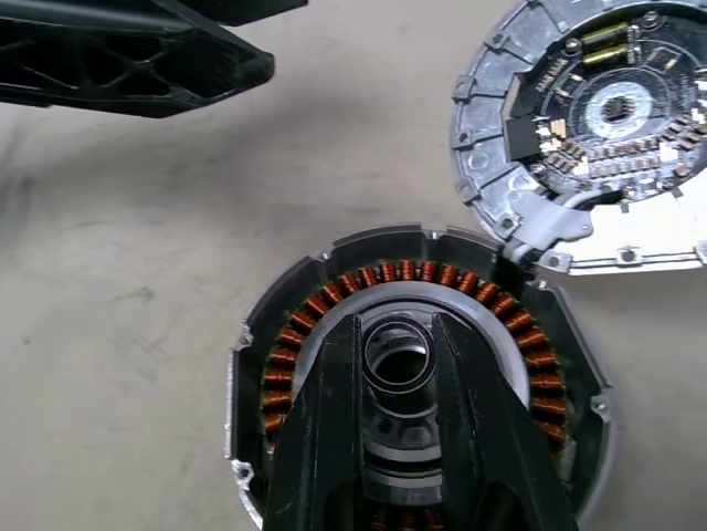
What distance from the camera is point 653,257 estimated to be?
0.095 meters

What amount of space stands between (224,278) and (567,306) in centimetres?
11.2

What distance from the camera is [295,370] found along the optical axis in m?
0.100

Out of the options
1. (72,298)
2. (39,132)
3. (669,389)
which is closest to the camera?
(669,389)

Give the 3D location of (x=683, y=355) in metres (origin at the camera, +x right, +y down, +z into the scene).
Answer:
(0.086, 0.024, 0.113)

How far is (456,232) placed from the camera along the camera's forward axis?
11.6 centimetres

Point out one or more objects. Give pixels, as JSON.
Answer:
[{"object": "small dark-rimmed ring", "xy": [398, 366]}]

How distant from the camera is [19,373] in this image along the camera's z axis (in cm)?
14.3

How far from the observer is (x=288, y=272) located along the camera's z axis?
0.386ft

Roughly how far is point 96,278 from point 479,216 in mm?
143

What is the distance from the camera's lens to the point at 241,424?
3.89 inches

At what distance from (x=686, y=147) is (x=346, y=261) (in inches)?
3.30

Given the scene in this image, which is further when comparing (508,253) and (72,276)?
(72,276)

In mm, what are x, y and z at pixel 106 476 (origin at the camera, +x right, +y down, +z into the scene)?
(-68, 58, 118)

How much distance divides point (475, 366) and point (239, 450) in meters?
0.055

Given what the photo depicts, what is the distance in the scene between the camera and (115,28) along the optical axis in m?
0.079

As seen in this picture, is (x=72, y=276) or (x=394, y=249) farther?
(x=72, y=276)

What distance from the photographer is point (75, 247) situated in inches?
7.06
